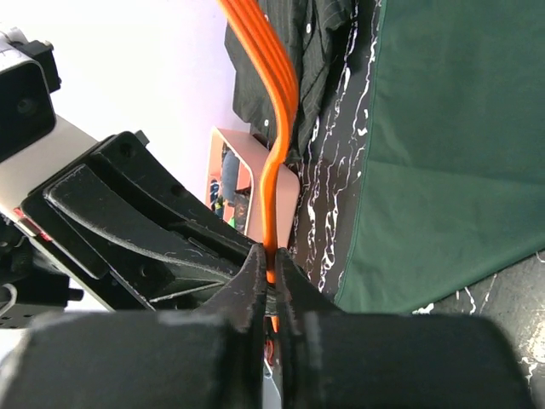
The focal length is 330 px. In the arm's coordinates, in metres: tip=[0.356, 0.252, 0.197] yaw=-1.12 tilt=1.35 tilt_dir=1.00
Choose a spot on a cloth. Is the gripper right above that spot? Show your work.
Cloth: pixel (453, 195)
Going straight down, the gripper lands at: (524, 248)
Offset right in the image ≈ -0.049 m
Offset up in the image ≈ 0.043 m
Image right, in the arm's axes = (cos(yaw), sin(yaw)) = (cos(-1.12), sin(-1.12)) = (0.436, -0.900)
Image up, in the arm's axes = (-sin(yaw), cos(yaw)) = (0.900, 0.436)
Move = offset right × image right + offset up × image up = -0.049 × (0.436, -0.900) + 0.043 × (0.900, 0.436) = (0.017, 0.063) m
New position = tip + move = (0.356, 0.252) + (0.017, 0.063) = (0.373, 0.315) m
Length of the move = √(0.017² + 0.063²) = 0.065 m
Lined up (within 0.02 m)? 0.065 ≥ 0.02, so no
